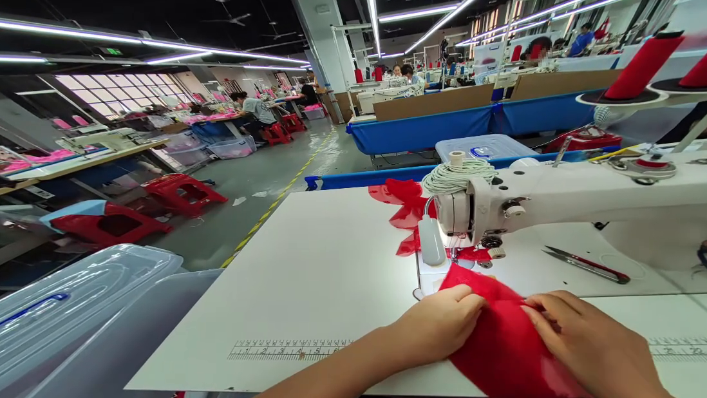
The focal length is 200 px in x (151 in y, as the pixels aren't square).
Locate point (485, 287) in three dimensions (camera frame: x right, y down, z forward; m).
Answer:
(0.201, 0.180, 0.278)

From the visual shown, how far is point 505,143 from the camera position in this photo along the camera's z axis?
0.99 metres

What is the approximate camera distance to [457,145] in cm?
114.3

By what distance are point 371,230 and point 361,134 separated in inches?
53.96

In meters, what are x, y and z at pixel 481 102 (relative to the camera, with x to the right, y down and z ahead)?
(0.949, -0.965, 1.386)

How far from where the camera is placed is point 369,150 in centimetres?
190.3

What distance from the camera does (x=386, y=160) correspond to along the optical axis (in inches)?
85.23

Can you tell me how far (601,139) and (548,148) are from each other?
81.4cm

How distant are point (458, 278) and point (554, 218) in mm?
192

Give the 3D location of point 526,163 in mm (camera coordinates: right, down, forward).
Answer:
(255, -70, 260)

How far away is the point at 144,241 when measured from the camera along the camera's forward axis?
2346mm

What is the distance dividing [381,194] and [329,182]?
0.30 m

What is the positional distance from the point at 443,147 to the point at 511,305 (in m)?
1.16

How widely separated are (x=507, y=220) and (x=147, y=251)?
113.0 centimetres

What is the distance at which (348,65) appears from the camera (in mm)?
4619

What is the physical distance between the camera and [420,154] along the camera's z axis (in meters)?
2.06

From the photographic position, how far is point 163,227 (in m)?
2.61

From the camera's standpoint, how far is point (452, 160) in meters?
0.20
